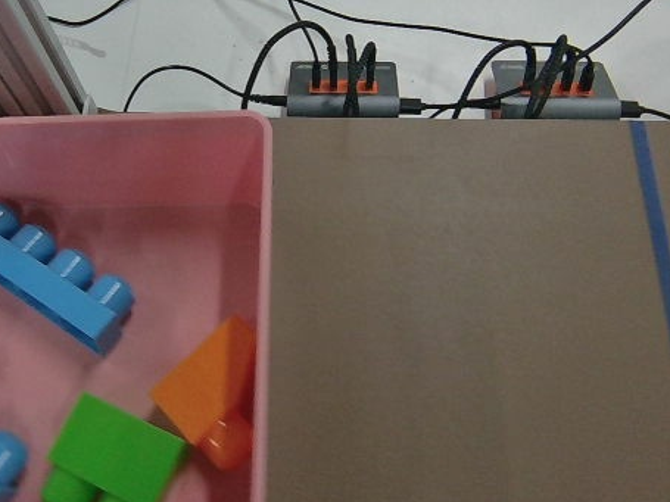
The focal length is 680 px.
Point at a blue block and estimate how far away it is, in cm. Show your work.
Position in the image: (8, 252)
Edge pixels: (20, 298), (55, 248)
Size in pixels = sqrt((55 - 20)^2 + (298 - 248)^2) = 61 px
True size: about 3.7 cm
Distance = focal length * true size / size in pixels = 680 * 3.7 / 61 = 41.2 cm
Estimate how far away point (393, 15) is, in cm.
64.9
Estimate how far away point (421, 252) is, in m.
0.42
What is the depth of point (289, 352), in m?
0.40
